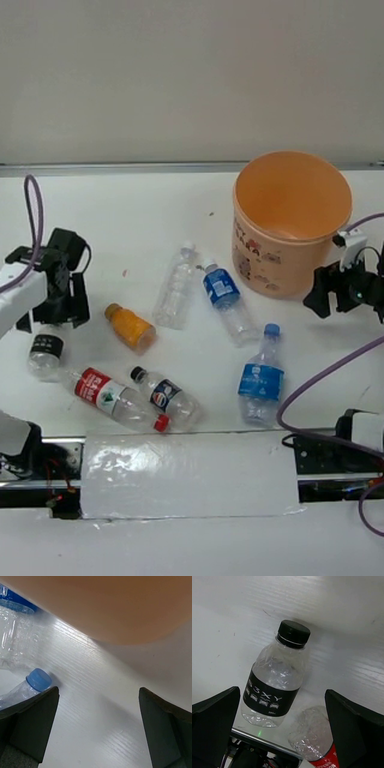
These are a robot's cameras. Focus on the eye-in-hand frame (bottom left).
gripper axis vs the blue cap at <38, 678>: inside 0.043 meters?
Nope

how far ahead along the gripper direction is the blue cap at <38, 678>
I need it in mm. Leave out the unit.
51

